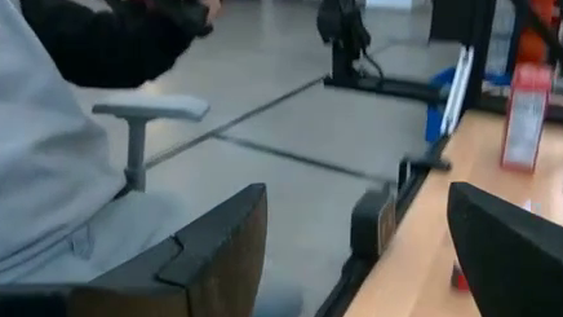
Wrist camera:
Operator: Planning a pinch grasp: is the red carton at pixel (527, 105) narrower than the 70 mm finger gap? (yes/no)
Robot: Yes.
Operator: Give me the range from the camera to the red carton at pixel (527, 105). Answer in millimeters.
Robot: Roughly 504 mm.
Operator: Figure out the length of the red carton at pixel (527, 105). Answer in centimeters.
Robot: Roughly 13.2 cm.
